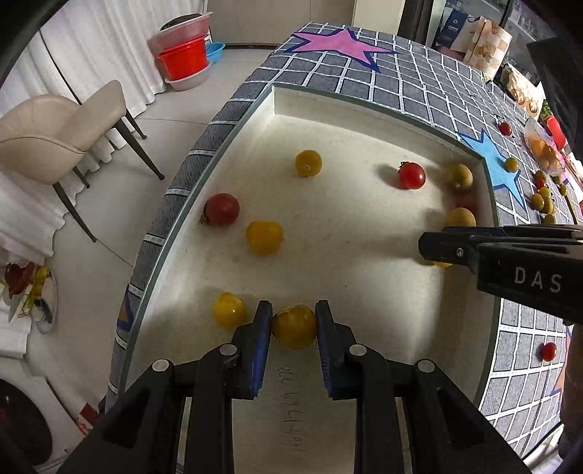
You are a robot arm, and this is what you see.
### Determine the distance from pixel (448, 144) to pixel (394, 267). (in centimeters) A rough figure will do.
13 centimeters

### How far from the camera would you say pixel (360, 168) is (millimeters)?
165 millimeters

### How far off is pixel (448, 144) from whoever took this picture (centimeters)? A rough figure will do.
15 centimeters

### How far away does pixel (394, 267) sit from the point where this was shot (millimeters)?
137 millimeters

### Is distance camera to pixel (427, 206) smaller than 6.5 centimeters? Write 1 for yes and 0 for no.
0

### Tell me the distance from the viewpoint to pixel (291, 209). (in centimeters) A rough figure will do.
15 centimeters

